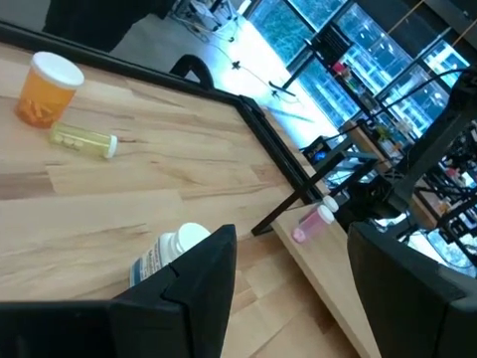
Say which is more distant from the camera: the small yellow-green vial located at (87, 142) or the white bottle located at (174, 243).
The small yellow-green vial.

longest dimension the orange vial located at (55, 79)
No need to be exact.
3 inches.

